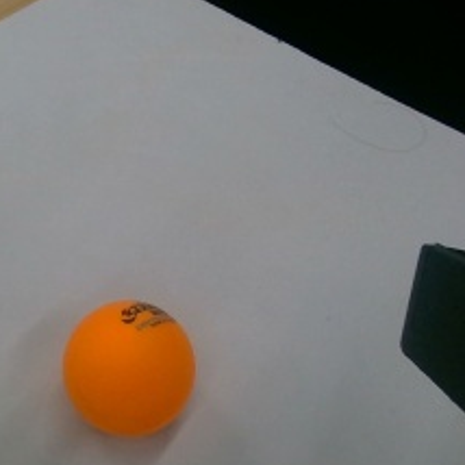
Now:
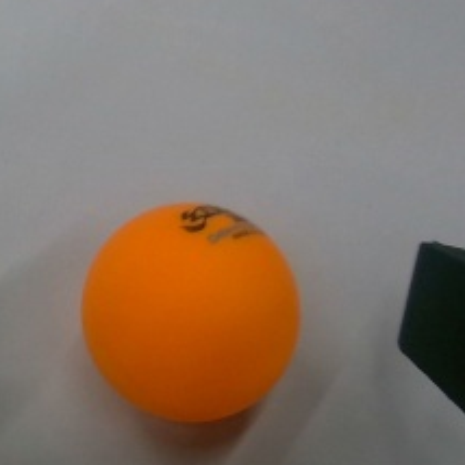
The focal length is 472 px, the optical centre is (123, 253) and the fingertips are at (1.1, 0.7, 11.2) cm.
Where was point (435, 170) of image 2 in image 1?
[306, 261]
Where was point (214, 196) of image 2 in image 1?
[147, 291]
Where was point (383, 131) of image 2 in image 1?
[272, 233]
